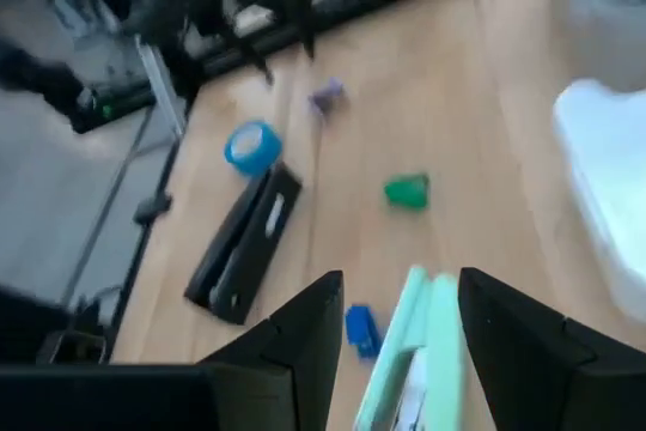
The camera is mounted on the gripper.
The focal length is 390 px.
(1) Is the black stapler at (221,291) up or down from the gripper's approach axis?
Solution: down
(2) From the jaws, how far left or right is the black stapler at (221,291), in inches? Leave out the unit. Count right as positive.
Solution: -5.2
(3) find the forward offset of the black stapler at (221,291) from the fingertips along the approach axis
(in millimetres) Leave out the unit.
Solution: 193
